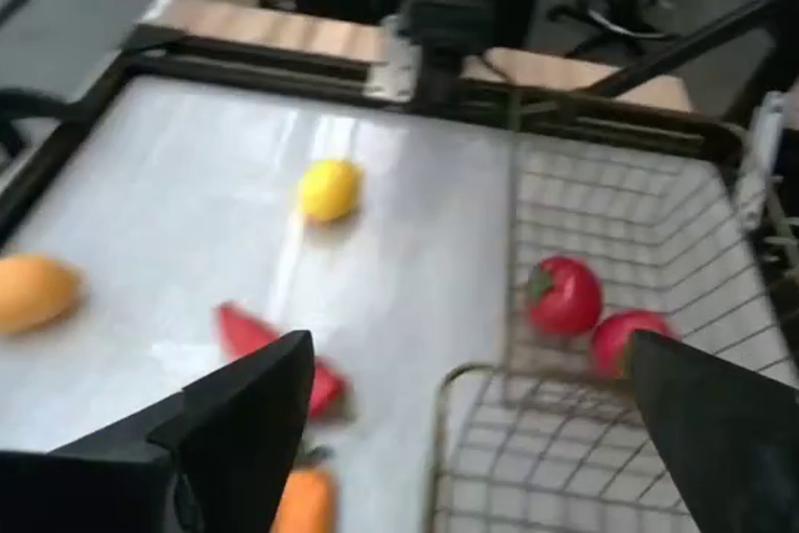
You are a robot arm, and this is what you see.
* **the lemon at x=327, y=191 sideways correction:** 10.2 cm left
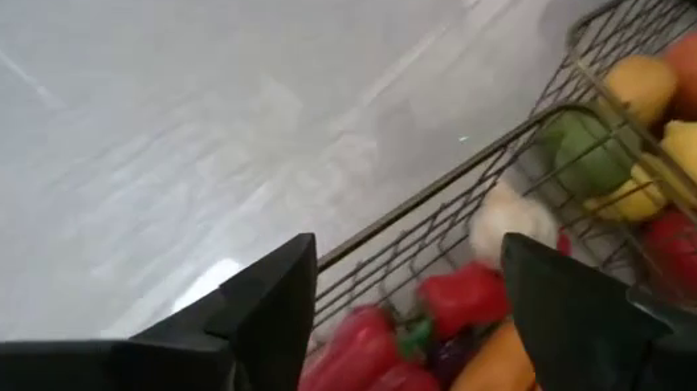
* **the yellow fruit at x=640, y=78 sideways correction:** 19.6 cm right
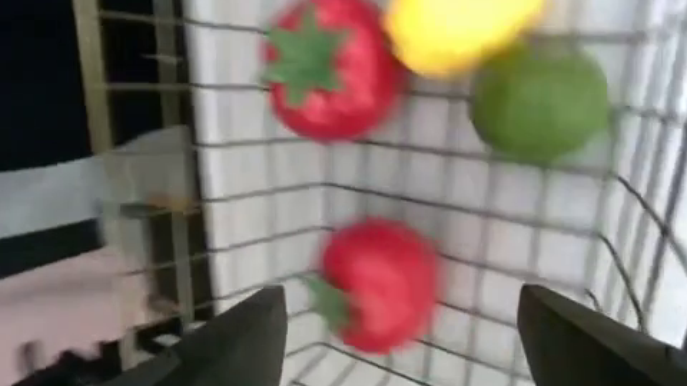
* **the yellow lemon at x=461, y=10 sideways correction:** 2.8 cm right
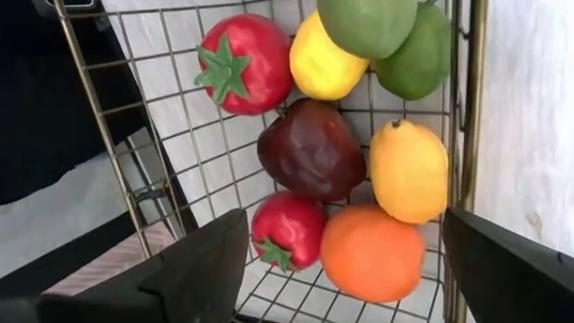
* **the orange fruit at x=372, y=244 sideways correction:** 2.7 cm right
